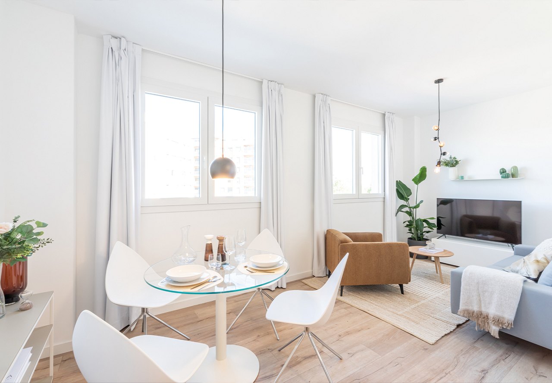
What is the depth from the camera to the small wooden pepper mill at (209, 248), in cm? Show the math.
Edges: (209, 234), (208, 261)
Physical span parallel to the image plane ~ 21.2 cm
Span in pixels = sqrt((209 - 208)**2 + (261 - 234)**2) = 27 px
Focal length ~ 260 px
Depth = focal length * physical span / span in pixels = 260 * 21.2 / 27 = 204.1 cm
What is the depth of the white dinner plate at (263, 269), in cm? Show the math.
Edges: (246, 267), (284, 263)
Physical span parallel to the image plane ~ 27.9 cm
Span in pixels = sqrt((284 - 246)**2 + (267 - 263)**2) = 38 px
Depth = focal length * physical span / span in pixels = 260 * 27.9 / 38 = 190.9 cm
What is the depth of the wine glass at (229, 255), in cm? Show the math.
Edges: (229, 236), (228, 270)
Physical span parallel to the image plane ~ 26.4 cm
Span in pixels = sqrt((229 - 228)**2 + (270 - 236)**2) = 34 px
Depth = focal length * physical span / span in pixels = 260 * 26.4 / 34 = 201.9 cm
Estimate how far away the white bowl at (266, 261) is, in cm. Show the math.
Edges: (249, 260), (282, 259)
Physical span parallel to the image plane ~ 26.0 cm
Span in pixels = sqrt((282 - 249)**2 + (260 - 259)**2) = 33 px
Depth = focal length * physical span / span in pixels = 260 * 26.0 / 33 = 204.8 cm
